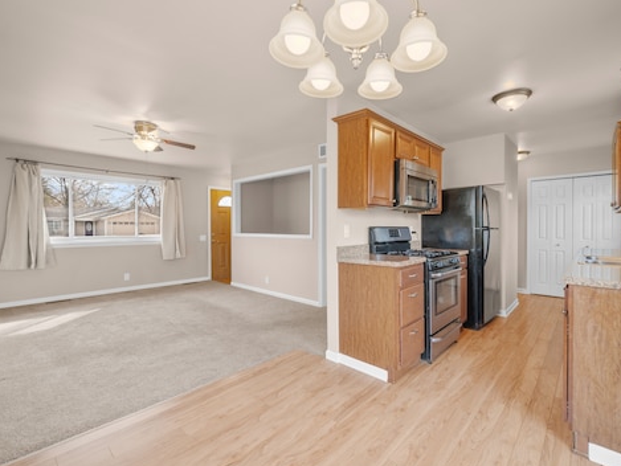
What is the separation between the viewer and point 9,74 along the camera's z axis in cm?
292

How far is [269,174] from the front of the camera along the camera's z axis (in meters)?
5.92

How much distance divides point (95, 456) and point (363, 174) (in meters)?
2.51

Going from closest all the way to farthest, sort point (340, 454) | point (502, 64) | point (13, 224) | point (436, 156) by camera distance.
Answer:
point (340, 454) → point (502, 64) → point (436, 156) → point (13, 224)

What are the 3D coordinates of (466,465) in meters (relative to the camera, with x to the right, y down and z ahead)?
(0.82, 1.21, 1.62)

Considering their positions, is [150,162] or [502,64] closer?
[502,64]

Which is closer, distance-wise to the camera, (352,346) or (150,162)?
(352,346)

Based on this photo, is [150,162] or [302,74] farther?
[150,162]

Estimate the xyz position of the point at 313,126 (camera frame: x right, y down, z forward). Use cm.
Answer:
(6, -137, 417)

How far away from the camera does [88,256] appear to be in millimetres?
5977

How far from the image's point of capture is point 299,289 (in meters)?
5.44

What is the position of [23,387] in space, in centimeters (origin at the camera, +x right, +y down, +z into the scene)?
(-221, 120, 268)

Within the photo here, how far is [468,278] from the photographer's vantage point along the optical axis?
146 inches

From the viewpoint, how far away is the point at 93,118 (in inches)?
157

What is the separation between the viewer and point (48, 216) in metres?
5.67

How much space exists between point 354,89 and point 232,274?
4858 millimetres

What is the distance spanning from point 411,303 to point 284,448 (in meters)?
1.40

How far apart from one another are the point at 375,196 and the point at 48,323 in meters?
4.47

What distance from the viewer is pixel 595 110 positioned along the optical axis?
129 inches

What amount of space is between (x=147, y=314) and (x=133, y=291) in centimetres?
187

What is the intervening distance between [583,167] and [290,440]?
588 centimetres

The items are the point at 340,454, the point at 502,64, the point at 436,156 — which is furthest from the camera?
the point at 436,156

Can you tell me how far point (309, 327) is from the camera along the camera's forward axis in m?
4.00
